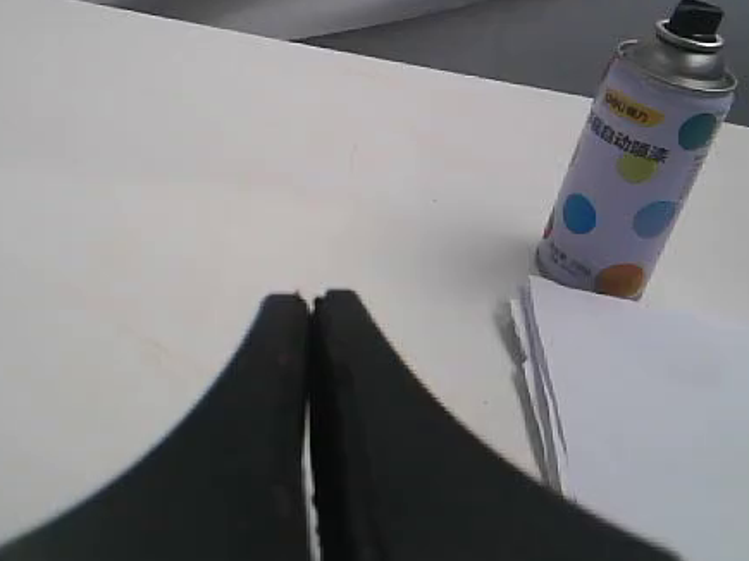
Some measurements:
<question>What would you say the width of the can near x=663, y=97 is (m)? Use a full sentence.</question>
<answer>Measured across, the can near x=663, y=97 comes to 0.058 meters.</answer>
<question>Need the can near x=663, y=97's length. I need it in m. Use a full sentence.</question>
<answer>Physically, the can near x=663, y=97 is about 0.155 meters in length.</answer>
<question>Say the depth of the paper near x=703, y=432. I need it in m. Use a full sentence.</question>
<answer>The paper near x=703, y=432 is at a depth of 0.358 meters.</answer>
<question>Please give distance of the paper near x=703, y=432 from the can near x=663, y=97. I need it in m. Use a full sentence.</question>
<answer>The actual distance between the paper near x=703, y=432 and the can near x=663, y=97 is close to 0.149 meters.</answer>
